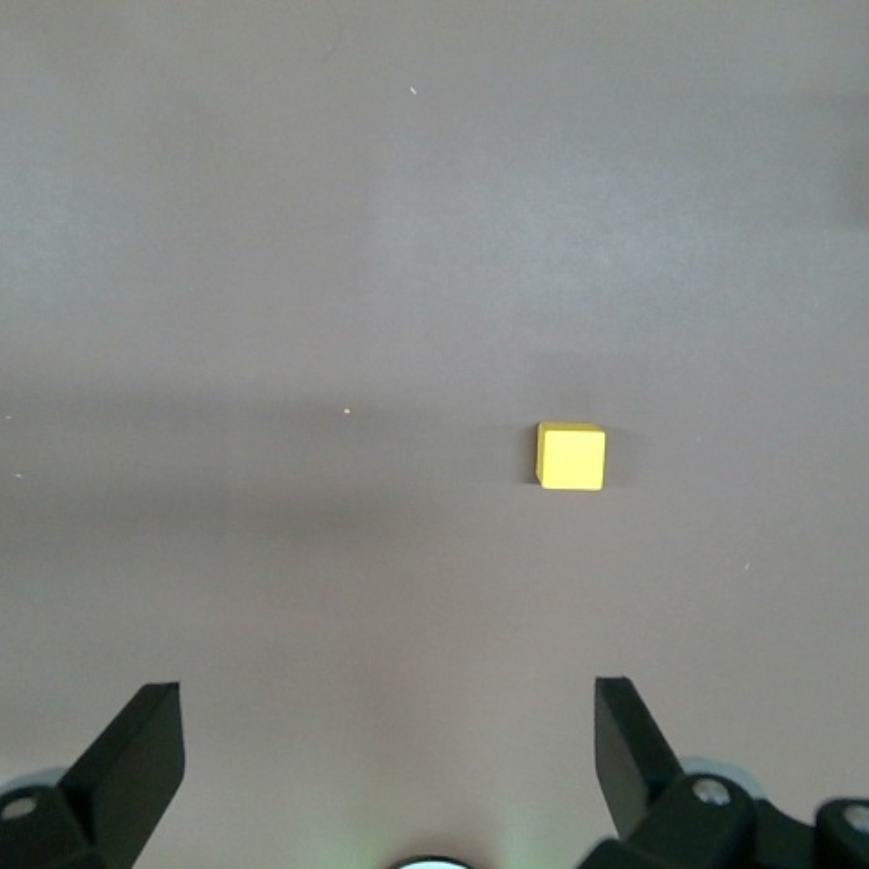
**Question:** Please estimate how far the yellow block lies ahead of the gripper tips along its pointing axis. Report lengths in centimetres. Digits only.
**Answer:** 41.3

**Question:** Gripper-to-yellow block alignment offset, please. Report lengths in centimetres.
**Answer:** 12.5 to the right, 0.3 up

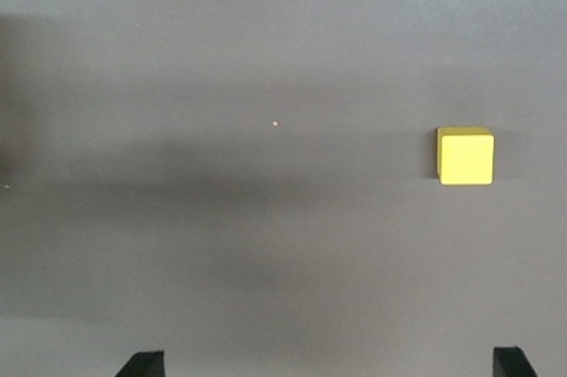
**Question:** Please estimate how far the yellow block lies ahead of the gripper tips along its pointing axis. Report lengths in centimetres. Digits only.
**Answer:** 37.4

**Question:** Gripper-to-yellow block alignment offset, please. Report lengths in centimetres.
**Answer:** 10.8 to the right, 2.6 up

